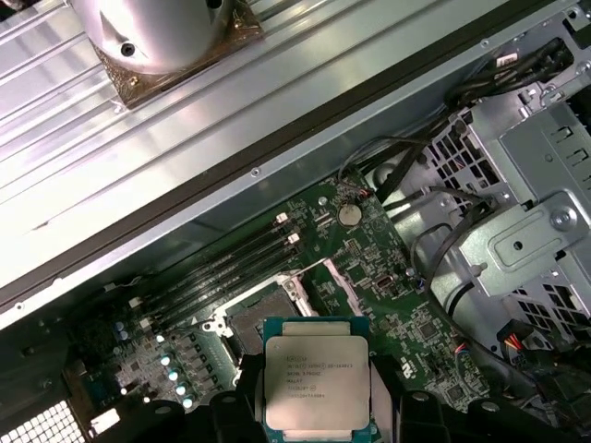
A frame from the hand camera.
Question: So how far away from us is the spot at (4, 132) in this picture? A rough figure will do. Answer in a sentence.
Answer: I'd say 38 cm.

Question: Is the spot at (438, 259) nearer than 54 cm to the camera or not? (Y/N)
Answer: Y

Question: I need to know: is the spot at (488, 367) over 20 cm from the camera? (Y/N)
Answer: Y

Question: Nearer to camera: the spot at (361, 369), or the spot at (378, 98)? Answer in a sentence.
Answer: The nearer one is the spot at (361, 369).

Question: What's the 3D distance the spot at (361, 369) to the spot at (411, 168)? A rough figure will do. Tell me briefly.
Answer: Looks like 25 cm.

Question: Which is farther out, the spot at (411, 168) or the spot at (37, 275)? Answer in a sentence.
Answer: The spot at (411, 168), it's more distant.

